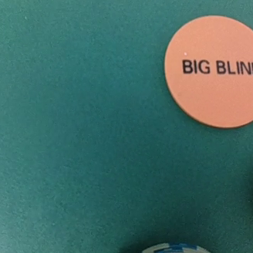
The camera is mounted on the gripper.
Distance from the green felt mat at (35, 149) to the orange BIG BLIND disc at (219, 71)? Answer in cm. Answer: 8.0 cm
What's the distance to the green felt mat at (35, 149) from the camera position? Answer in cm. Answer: 10.0 cm
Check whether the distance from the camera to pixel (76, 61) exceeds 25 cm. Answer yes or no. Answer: no
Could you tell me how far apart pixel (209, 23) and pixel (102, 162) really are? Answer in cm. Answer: 7.2 cm
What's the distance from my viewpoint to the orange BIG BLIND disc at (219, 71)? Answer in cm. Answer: 9.9 cm
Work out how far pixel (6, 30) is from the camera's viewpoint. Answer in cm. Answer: 10.6 cm
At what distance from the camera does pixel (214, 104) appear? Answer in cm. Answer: 9.8 cm
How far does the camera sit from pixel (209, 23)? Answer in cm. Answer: 10.1 cm
